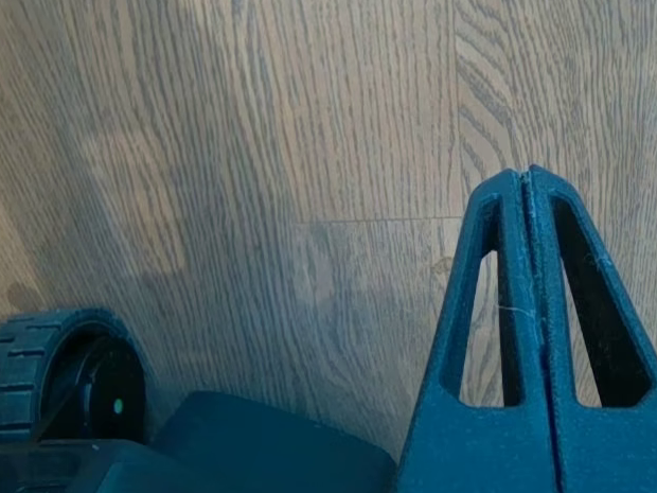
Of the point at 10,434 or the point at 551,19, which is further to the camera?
the point at 10,434

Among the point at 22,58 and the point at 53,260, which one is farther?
the point at 53,260

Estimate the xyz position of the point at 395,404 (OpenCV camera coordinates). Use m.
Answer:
(0.059, 0.135, 0.585)

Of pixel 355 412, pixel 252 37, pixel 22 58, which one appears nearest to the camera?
pixel 252 37

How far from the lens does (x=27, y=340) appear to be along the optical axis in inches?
20.06

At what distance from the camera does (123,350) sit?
56.2cm

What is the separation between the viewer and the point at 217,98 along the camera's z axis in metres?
0.481

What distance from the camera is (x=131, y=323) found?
59.3cm

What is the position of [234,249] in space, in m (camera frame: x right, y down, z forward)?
(-0.067, 0.002, 0.539)

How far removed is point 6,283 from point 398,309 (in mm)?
308

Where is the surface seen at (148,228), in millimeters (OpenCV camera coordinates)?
(-129, -14, 544)

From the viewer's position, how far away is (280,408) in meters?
0.557

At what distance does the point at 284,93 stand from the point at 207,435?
0.243 m

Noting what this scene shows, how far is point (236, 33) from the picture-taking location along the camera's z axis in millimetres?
456

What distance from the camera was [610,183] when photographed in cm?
44.7

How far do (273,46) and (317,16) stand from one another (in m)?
0.036

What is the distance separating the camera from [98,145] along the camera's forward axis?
0.517 m

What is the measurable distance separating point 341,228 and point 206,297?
129 millimetres

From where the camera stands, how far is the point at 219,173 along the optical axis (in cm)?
51.0

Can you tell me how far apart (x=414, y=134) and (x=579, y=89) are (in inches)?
4.51

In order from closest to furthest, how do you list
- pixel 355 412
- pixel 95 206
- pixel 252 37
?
pixel 252 37
pixel 95 206
pixel 355 412

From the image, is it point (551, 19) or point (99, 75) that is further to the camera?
point (99, 75)

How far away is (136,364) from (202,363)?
0.175 feet
